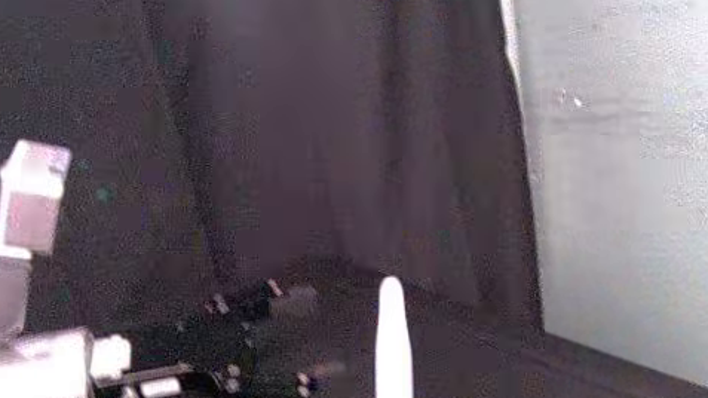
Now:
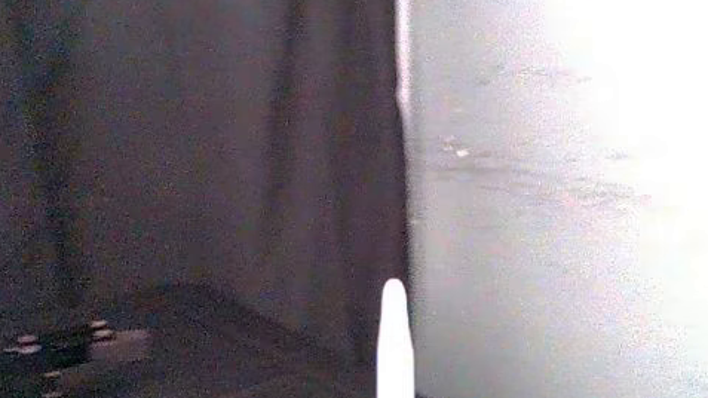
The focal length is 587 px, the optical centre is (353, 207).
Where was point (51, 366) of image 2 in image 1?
[243, 320]
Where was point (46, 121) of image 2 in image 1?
[185, 120]
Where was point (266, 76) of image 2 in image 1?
[374, 52]
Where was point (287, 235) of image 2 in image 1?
[409, 203]
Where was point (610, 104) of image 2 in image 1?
out of view
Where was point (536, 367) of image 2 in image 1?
[677, 310]
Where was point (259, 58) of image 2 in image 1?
[366, 36]
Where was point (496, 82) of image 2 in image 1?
[608, 25]
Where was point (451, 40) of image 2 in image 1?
out of view
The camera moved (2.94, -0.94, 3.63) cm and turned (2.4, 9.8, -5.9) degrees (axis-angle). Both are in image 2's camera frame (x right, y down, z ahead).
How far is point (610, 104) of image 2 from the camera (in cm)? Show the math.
In image 1: out of view, so can't triangulate
Depth by eye ≈ 66.9 cm
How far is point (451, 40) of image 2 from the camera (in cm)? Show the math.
In image 1: out of view, so can't triangulate
Depth by eye ≈ 81.6 cm
